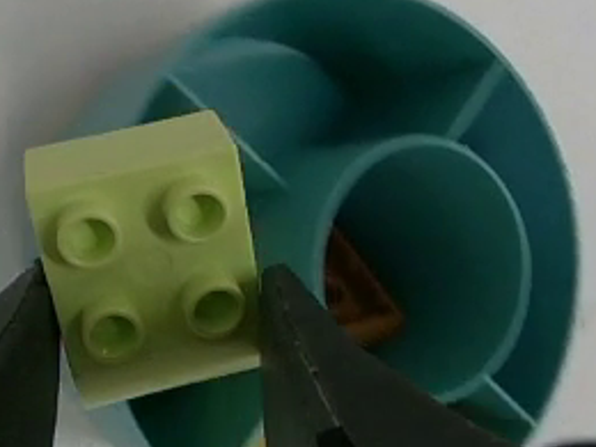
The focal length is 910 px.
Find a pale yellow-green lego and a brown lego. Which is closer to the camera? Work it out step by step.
Pale yellow-green lego: pixel (150, 262), depth ≈ 13.6 cm
Brown lego: pixel (367, 303), depth ≈ 26.4 cm
Compare the depths: 13.6 < 26.4
Answer: pale yellow-green lego
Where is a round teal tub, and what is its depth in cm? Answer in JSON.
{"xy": [546, 193], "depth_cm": 27.0}
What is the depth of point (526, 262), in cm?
22.6
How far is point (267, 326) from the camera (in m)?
0.129
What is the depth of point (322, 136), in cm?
31.4
